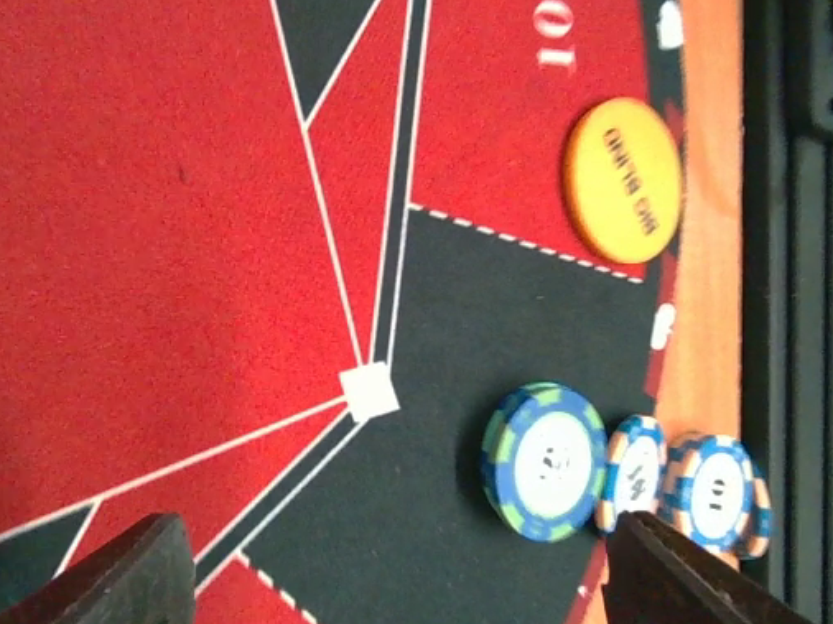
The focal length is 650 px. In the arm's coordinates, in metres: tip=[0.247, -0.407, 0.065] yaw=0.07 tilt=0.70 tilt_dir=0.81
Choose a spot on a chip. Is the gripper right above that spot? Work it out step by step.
Chip: pixel (545, 435)
Where the gripper would land: (274, 484)
Error right in the image: about 0.070 m
Error up in the image: about 0.006 m
Image right, in the arm's axes = (cos(yaw), sin(yaw)) = (cos(0.07), sin(0.07)) = (0.998, 0.070)
Image up, in the arm's axes = (-sin(yaw), cos(yaw)) = (-0.070, 0.998)
Move = error right * image right + error up * image up = 0.070 * (0.998, 0.070) + 0.006 * (-0.070, 0.998) = (0.069, 0.011) m
New position = tip + move = (0.247, -0.407) + (0.069, 0.011) = (0.316, -0.396) m
Distance to move = sqrt(0.069^2 + 0.011^2) = 0.070 m
Lined up (within 0.02 m)? 0.070 >= 0.02, so no
